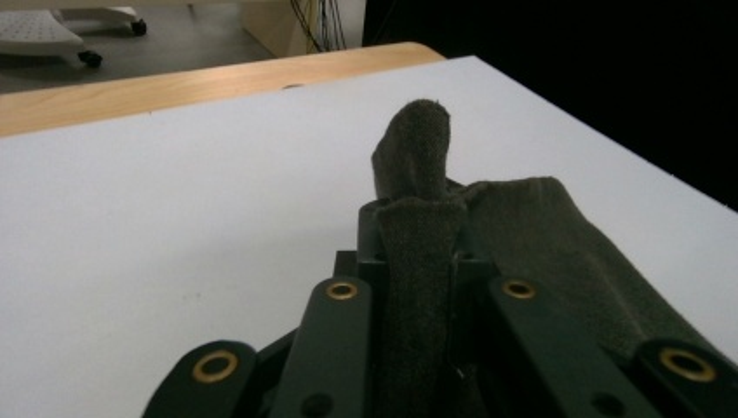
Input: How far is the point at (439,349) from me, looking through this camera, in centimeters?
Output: roughly 8 cm
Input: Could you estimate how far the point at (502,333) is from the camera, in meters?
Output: roughly 0.07 m
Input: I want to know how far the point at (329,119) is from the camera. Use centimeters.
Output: roughly 33 cm
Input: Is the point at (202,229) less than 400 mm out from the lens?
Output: yep
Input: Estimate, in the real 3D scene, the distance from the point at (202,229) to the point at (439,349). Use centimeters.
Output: roughly 18 cm
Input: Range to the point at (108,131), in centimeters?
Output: roughly 27 cm
